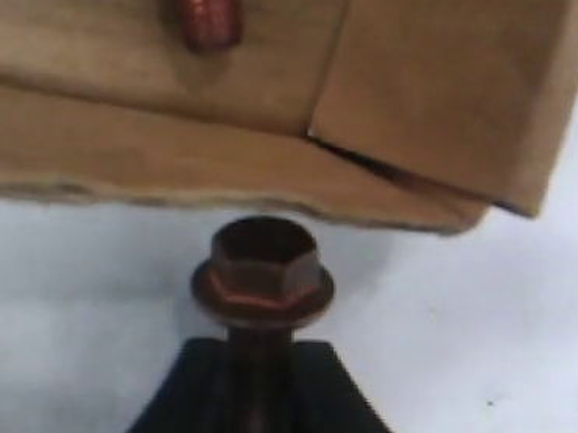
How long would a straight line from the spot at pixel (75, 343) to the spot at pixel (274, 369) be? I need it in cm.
3.3 cm

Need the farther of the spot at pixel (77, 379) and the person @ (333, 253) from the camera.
I can't find the person in this picture.

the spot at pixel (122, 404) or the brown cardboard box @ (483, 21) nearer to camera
the brown cardboard box @ (483, 21)

